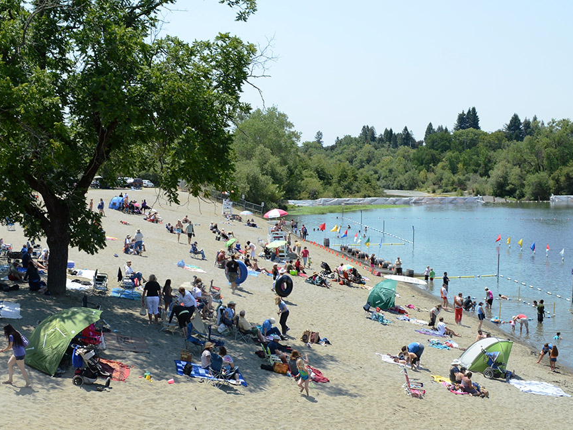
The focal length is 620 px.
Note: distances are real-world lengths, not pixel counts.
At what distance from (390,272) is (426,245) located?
48.7ft

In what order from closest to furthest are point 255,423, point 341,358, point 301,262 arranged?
1. point 255,423
2. point 341,358
3. point 301,262

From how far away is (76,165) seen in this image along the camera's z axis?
52.9 feet

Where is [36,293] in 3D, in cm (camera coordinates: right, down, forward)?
(-737, 231, 1787)

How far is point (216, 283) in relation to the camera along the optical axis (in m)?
25.5

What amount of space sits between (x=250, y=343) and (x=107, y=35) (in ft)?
30.0

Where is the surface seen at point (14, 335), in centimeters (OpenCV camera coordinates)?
(-508, 224, 1134)

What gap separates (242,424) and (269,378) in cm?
293

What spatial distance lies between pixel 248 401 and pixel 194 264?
15.9 meters

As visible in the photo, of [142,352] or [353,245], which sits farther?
[353,245]

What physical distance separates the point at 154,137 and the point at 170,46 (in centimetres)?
263

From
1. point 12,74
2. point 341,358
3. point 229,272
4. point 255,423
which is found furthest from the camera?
point 229,272

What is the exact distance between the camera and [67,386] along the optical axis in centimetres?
1226

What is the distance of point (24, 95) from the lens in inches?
552

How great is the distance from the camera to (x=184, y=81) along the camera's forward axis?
16105 millimetres

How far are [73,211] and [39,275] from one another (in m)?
3.07

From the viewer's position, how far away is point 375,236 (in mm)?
57951

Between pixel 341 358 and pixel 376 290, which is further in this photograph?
pixel 376 290

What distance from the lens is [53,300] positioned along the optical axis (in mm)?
17315

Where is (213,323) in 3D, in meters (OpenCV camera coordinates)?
(-2.26, 3.35, 19.08)

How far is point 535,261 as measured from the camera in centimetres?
4491

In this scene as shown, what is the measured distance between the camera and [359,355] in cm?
1888

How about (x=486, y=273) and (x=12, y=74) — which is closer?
(x=12, y=74)
